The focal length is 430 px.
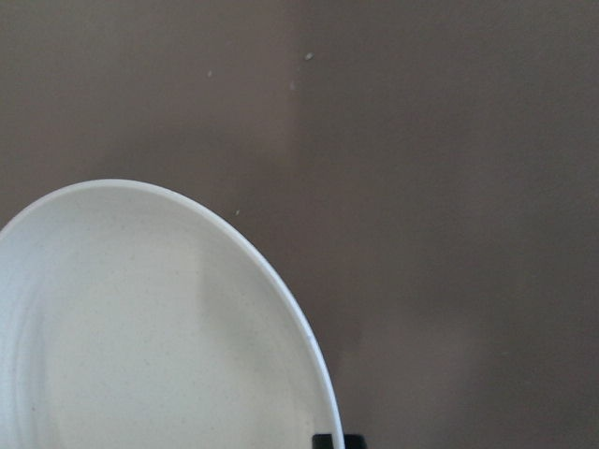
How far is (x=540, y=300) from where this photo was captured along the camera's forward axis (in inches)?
7.31

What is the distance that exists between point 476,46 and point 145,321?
195 mm

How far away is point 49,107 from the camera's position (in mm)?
299

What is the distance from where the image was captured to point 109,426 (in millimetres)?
206

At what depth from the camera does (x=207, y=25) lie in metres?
0.247

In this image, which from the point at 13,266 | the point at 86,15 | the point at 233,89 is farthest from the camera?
the point at 86,15

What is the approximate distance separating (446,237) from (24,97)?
0.302m

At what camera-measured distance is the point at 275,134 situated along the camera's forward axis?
0.233 metres

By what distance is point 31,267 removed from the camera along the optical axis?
20.5 cm

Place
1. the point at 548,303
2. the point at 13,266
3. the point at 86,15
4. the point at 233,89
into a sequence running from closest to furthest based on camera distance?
1. the point at 548,303
2. the point at 13,266
3. the point at 233,89
4. the point at 86,15

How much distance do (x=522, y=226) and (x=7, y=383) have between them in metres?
0.258

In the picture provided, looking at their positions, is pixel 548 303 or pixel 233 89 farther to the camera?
pixel 233 89

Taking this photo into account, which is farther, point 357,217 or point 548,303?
point 357,217

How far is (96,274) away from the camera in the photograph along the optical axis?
0.663 feet

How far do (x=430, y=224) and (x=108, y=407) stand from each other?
6.93 inches

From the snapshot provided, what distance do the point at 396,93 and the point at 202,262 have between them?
0.121m

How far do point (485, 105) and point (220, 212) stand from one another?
14.6 cm

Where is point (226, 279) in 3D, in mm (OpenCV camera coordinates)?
(-33, 25, 191)

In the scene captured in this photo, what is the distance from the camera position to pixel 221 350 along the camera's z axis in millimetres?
191

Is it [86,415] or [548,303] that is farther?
[86,415]

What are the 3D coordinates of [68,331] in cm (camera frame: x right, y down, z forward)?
(-11.2, 5.3, 20.9)

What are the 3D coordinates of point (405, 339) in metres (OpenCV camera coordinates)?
(0.051, 0.056, 0.208)

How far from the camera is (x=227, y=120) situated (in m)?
0.244
